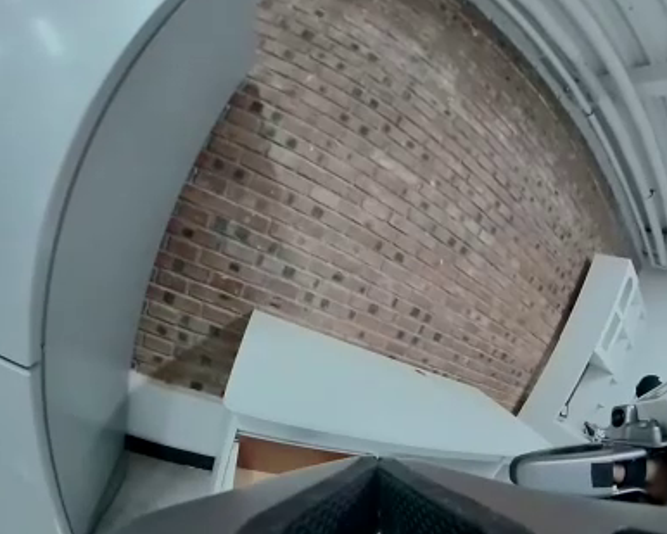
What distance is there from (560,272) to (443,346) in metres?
0.999

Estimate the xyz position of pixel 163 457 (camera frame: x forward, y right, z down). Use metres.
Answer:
(0.817, -0.744, 0.726)

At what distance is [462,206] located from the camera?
3.580 ft

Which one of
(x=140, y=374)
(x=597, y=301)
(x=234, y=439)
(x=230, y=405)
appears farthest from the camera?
(x=597, y=301)

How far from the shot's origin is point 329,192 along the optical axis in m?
0.965

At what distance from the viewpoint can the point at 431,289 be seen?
109.3 centimetres

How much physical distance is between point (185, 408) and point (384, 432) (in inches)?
32.47

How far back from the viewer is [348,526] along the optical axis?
0.202ft

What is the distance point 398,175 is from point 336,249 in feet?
1.264

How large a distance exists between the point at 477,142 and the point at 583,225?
1.057m

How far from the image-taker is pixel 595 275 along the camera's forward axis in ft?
4.071

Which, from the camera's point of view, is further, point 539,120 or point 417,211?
point 539,120

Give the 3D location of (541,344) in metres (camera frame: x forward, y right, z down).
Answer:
(1.326, 1.364, 0.455)

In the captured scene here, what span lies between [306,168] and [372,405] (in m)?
0.801

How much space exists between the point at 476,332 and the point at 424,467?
132.1 cm

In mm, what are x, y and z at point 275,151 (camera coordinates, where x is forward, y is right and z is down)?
(912, -203, -403)

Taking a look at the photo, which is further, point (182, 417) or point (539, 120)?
point (539, 120)

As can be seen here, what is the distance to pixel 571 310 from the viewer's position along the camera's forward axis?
4.493 feet

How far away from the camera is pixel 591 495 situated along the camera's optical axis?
8.0 centimetres

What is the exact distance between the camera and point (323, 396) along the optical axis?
50.2 centimetres

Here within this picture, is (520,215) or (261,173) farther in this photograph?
(520,215)

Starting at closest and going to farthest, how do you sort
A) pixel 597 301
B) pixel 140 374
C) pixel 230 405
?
pixel 230 405, pixel 140 374, pixel 597 301

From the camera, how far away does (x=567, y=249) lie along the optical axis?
1.297 m
